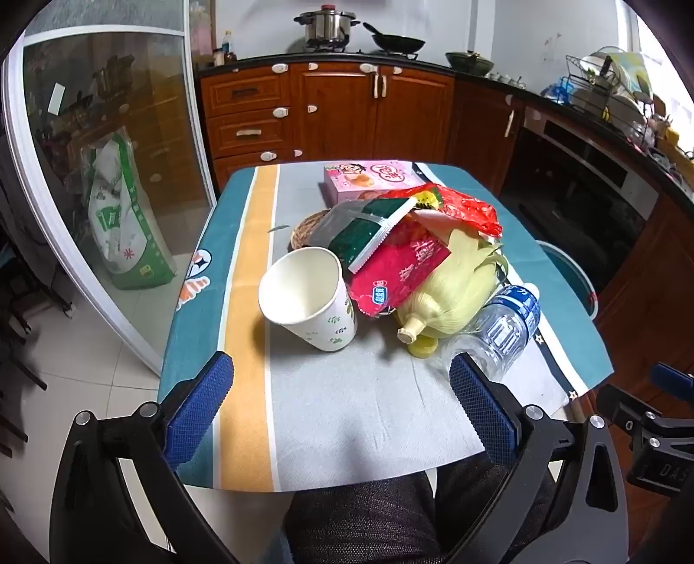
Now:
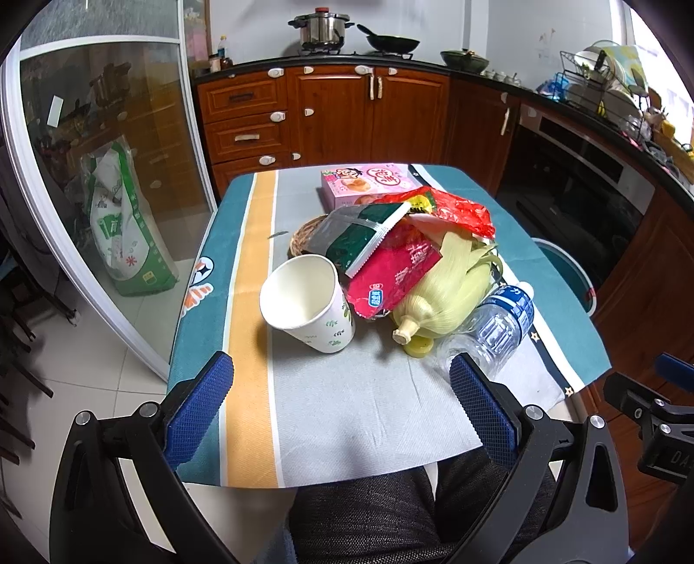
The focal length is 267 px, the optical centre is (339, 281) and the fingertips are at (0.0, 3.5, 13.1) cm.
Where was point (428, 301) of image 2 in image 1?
[435, 299]
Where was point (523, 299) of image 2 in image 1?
[530, 300]
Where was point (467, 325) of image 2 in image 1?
[473, 325]
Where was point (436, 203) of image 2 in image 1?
[443, 199]
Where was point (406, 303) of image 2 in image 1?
[412, 300]
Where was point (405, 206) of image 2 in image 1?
[411, 202]
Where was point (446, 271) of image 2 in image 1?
[453, 269]
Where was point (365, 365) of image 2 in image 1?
[367, 364]
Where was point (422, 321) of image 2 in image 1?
[428, 320]
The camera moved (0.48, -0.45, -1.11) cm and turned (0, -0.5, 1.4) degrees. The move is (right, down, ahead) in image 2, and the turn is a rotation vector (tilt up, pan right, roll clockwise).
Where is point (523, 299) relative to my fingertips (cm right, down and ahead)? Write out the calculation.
Same point in image 1: (530, 300)
Lens distortion: too large to triangulate
Estimated depth ≈ 23.3 cm
Right of the camera ≈ 19.5 cm
Down from the camera ≈ 1.9 cm
Offset = (right, down, depth) - fingertips = (19.5, 1.9, 23.3) - (0.0, 3.5, 13.1) = (19.5, -1.6, 10.2) cm
If I closed now, would that point be between the fingertips? no
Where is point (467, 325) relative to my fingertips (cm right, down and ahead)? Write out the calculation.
Same point in image 1: (473, 325)
Lens distortion: too large to triangulate
Estimated depth ≈ 23.2 cm
Right of the camera ≈ 12.2 cm
Down from the camera ≈ 4.2 cm
Offset = (right, down, depth) - fingertips = (12.2, 4.2, 23.2) - (0.0, 3.5, 13.1) = (12.2, 0.7, 10.1) cm
If I closed now, would that point be between the fingertips? no
